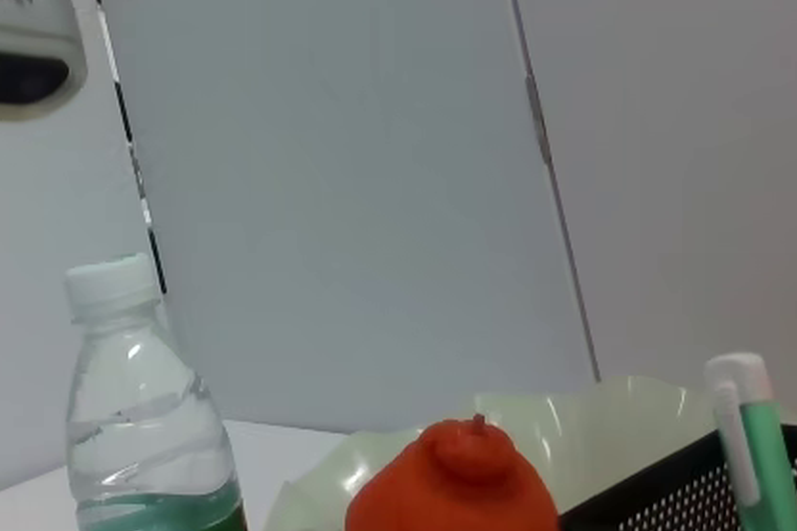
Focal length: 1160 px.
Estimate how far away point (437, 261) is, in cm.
70.9
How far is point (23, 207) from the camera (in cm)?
90.0
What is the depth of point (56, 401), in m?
0.898
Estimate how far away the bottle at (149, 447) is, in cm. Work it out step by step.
True size ~ 5.7 cm
Opposite edges: (68, 465), (224, 432)
Apparent size = sqrt((224 - 68)**2 + (465 - 432)**2) = 159 px
Depth = focal length * true size / apparent size = 1160 * 5.7 / 159 = 41.6 cm
